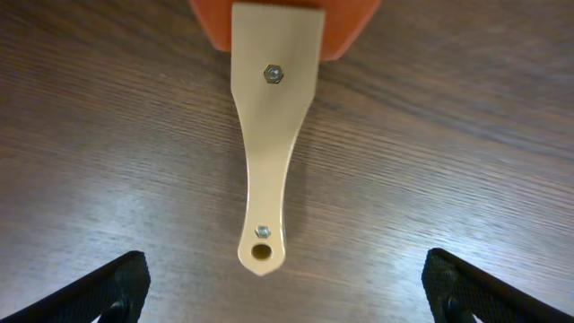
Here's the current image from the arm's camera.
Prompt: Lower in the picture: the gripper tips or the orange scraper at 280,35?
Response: the gripper tips

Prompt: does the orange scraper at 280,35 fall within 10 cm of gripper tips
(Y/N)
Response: Y

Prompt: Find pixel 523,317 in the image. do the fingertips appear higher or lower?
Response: higher

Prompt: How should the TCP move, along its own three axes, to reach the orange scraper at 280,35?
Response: left by 0.2 cm, then up by 6.7 cm, then forward by 4.7 cm

